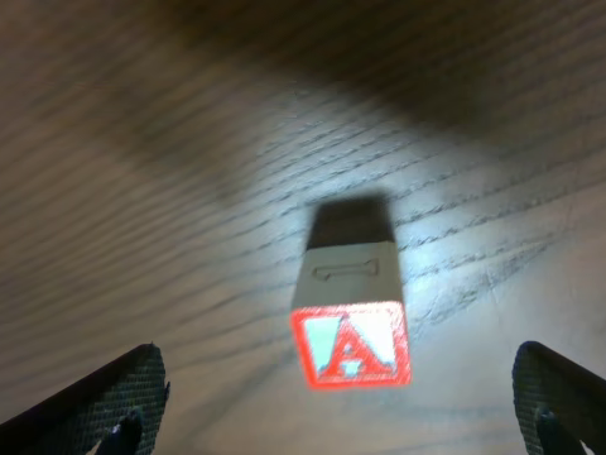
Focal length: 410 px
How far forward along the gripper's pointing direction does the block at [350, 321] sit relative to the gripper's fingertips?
1.4 centimetres
